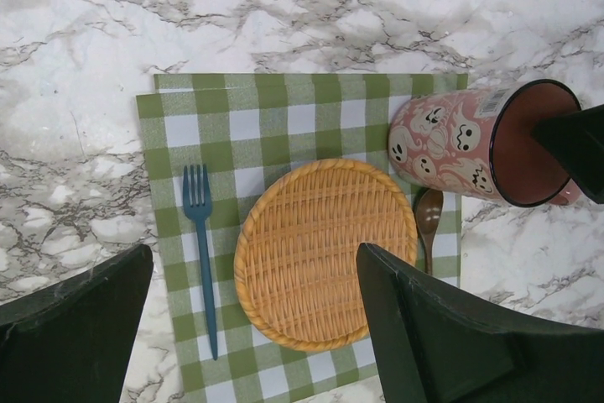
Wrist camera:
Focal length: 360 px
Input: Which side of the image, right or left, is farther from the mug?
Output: left
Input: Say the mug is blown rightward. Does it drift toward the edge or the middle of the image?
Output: the edge
